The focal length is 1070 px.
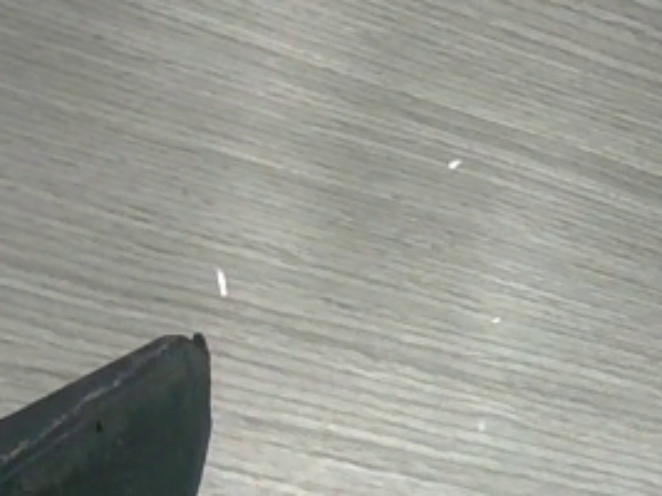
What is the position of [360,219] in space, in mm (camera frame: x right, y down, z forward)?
(9, -8, 294)

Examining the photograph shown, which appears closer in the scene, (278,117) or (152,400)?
(152,400)

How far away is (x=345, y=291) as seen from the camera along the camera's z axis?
0.296 meters

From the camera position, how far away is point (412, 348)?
299 mm

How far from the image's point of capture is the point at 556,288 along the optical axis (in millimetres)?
302

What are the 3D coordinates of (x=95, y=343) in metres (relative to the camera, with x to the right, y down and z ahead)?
(-0.058, 0.024, 0.290)

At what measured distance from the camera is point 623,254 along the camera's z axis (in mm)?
303

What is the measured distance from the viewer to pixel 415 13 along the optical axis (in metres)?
0.291

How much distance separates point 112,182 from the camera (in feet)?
0.942

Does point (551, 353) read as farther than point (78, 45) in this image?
Yes

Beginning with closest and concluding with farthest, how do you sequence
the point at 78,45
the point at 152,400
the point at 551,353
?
the point at 152,400, the point at 78,45, the point at 551,353

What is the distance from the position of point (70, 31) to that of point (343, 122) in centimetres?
7.1

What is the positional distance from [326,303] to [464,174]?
0.052 metres

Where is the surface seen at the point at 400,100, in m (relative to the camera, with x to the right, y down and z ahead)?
(0.020, -0.040, 0.293)

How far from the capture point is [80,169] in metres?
0.286

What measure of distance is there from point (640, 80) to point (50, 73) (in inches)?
6.22

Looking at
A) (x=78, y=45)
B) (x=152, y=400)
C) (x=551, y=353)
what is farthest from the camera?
(x=551, y=353)

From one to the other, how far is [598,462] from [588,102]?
0.106 m

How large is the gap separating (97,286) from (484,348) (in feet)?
0.341

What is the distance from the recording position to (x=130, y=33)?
28.4cm

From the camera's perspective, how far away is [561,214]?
11.83 inches
